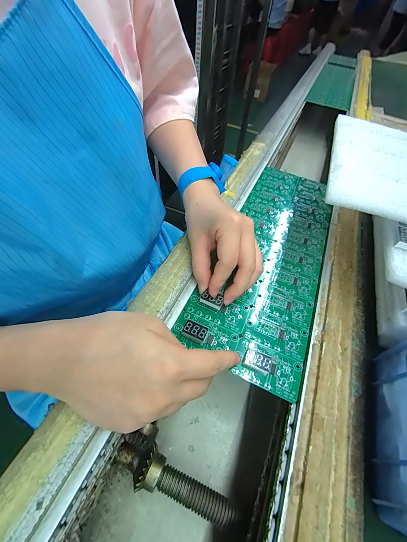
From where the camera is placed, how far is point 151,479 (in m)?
0.213

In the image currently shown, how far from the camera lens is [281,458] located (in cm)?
18.4

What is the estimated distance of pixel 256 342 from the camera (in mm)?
234

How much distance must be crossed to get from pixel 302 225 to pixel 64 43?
0.314 m

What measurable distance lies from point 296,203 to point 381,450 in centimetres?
31.6

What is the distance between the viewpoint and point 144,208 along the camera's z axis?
282 millimetres

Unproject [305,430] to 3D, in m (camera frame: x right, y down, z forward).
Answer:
(0.079, 0.125, 0.187)

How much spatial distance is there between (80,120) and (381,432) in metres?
0.332

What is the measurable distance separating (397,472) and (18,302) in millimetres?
306

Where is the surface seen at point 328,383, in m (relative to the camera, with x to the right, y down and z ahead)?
(0.108, 0.097, 0.206)

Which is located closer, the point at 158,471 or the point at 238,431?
the point at 158,471

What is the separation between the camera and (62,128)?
0.598ft

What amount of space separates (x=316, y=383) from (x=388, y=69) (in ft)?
5.292

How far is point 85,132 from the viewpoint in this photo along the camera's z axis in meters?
0.195

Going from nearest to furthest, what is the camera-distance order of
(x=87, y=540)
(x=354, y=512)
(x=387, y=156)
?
1. (x=354, y=512)
2. (x=87, y=540)
3. (x=387, y=156)

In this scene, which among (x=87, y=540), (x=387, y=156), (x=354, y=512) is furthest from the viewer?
(x=387, y=156)

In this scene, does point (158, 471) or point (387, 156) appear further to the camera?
point (387, 156)

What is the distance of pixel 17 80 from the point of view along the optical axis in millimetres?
149

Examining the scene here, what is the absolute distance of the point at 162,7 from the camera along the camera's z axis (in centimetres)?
22.5

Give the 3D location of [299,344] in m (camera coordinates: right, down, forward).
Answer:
(0.095, 0.072, 0.236)

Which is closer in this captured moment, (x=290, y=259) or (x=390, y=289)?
(x=390, y=289)

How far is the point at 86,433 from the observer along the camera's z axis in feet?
0.560

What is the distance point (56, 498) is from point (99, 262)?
177 mm
